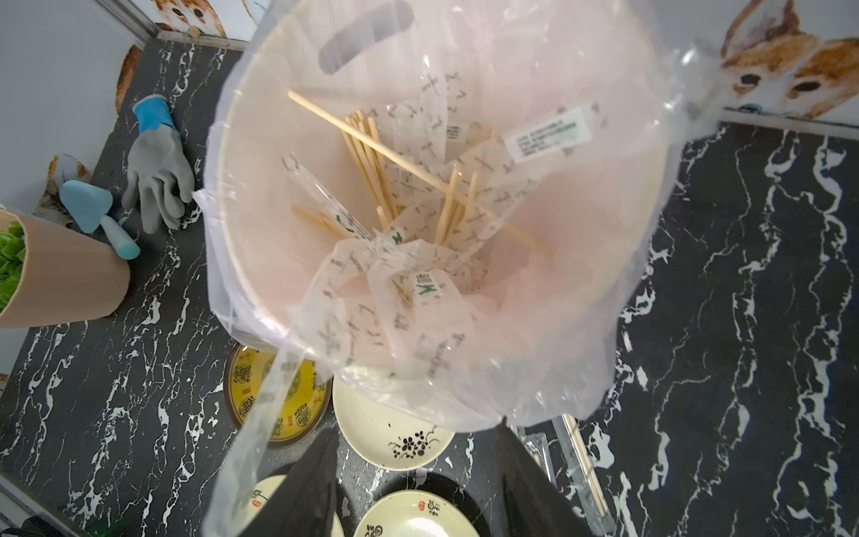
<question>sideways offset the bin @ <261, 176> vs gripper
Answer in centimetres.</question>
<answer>9 to the left</answer>
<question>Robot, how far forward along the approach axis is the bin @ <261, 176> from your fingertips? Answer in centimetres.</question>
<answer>10</answer>
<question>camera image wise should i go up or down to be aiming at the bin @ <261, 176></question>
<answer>up</answer>
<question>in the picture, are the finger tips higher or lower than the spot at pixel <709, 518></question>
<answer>higher</answer>
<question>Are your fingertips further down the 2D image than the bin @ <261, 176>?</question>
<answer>yes</answer>
